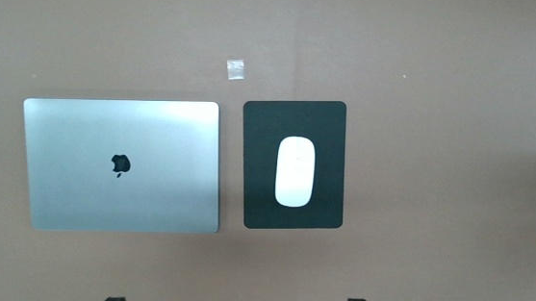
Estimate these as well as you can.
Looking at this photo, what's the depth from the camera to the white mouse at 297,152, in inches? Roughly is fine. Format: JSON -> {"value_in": 24}
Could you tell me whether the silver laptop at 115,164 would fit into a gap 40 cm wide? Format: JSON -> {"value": true}
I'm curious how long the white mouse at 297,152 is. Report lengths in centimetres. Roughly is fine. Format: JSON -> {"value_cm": 11}
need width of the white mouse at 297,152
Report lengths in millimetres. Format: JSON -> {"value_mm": 61}
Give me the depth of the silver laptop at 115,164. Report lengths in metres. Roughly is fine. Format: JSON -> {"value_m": 0.59}
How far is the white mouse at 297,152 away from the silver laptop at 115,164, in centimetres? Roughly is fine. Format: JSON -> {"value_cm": 29}
